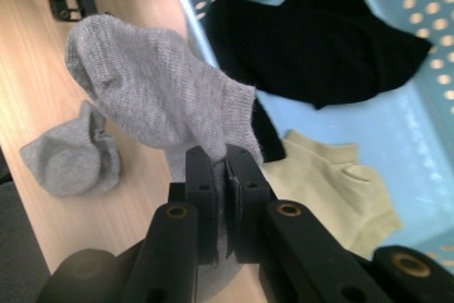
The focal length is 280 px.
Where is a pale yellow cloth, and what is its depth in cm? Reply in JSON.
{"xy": [320, 178], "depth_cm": 25.0}
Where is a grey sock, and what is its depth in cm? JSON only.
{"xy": [72, 157], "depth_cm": 23.9}
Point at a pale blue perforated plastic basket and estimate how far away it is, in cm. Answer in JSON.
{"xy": [402, 125], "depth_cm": 26.3}
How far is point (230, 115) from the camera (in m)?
0.125
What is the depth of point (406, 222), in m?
0.260
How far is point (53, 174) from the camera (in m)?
0.240
